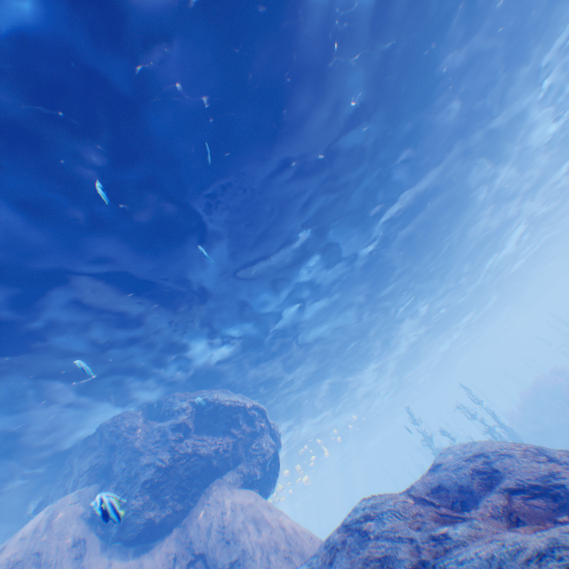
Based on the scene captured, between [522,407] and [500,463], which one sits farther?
[522,407]

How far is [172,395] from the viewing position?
12.2 metres

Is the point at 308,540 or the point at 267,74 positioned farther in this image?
the point at 308,540

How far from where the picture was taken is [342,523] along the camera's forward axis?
5.80m

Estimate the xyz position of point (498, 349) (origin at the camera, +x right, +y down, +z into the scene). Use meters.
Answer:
(57.68, 17.63, 76.75)

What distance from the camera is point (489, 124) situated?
12.2 metres

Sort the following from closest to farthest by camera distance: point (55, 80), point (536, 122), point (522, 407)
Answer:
1. point (55, 80)
2. point (536, 122)
3. point (522, 407)

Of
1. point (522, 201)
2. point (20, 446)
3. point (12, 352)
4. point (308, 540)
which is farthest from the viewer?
point (522, 201)

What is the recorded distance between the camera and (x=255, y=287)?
35.9 ft

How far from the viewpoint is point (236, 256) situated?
9492 millimetres

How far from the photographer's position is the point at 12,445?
9609 mm

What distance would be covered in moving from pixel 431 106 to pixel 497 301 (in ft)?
117

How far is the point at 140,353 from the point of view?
9.98 meters

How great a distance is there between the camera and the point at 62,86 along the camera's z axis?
16.5ft

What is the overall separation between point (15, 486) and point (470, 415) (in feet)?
90.8

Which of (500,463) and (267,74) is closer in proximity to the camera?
(500,463)

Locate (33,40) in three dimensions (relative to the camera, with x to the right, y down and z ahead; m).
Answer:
(-4.02, -3.91, 4.56)

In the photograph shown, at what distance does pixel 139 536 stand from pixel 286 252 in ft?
32.7

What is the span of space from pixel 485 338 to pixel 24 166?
62.8 m

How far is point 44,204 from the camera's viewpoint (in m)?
5.95

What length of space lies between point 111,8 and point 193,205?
12.6 ft

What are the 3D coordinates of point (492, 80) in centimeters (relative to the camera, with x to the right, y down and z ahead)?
(777, -760, 1060)

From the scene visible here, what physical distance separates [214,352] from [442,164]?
41.6 ft
